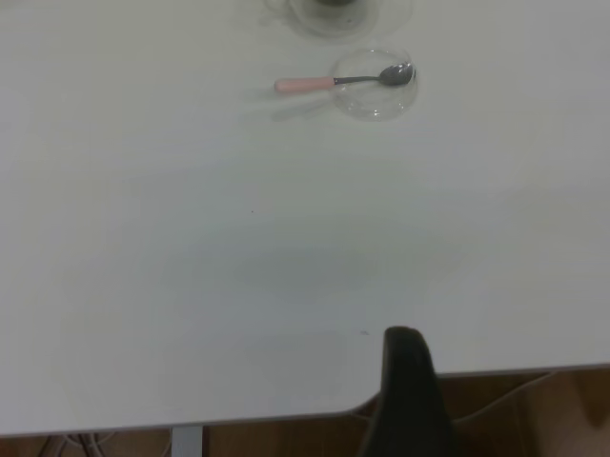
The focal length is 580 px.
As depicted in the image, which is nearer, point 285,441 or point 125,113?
point 125,113

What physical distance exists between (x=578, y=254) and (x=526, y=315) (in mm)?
73

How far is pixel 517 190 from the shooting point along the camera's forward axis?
517mm

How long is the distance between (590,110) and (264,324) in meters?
0.363

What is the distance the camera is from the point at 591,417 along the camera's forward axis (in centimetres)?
115.0

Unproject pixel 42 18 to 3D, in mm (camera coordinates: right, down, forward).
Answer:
(-280, -227, 614)

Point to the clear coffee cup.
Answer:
(333, 11)

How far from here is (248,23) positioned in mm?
607

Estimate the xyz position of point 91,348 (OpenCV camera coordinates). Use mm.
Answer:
(-172, 89, 460)

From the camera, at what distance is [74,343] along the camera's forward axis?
462mm

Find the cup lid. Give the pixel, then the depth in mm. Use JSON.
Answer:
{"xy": [376, 90], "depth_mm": 566}

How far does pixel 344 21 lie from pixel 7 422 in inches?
18.65

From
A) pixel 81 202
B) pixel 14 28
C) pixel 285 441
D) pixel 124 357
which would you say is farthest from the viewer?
pixel 285 441

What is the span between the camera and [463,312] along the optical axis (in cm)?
46.8

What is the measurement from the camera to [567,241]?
0.495 m

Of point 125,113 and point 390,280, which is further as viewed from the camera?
point 125,113

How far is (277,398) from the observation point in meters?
0.441

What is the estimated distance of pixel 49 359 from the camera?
17.98 inches

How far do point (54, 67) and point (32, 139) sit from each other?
8.7 cm

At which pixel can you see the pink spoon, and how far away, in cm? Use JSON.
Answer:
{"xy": [333, 82], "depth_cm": 57.0}
